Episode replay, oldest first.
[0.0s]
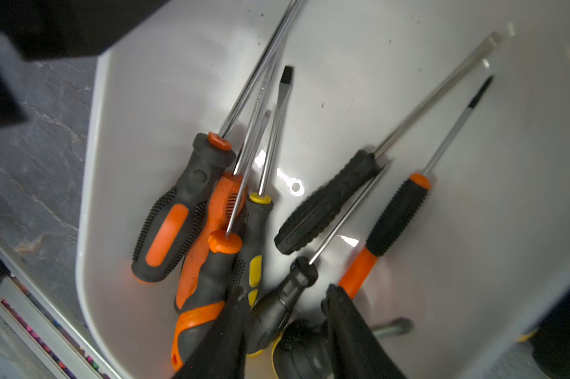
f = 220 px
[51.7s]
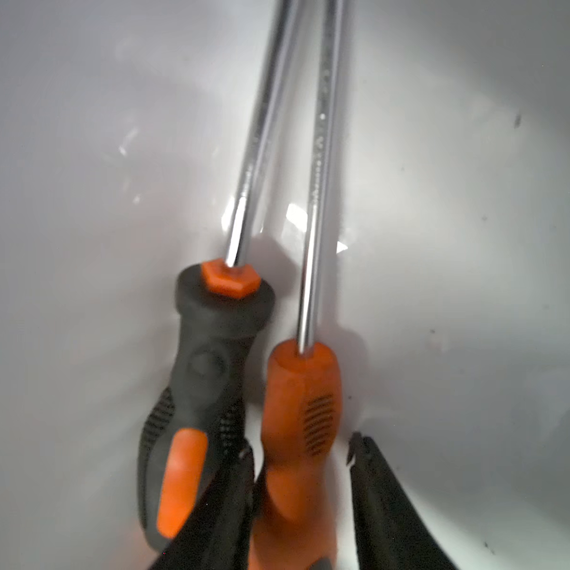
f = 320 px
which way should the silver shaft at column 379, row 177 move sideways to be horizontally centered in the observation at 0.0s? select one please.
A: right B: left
B
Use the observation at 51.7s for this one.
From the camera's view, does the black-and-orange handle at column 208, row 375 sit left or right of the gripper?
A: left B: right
A
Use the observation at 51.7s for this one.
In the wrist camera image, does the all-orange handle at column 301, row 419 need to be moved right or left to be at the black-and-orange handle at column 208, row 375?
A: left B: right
A
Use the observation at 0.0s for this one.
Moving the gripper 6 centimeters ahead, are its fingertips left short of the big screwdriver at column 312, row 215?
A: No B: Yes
A
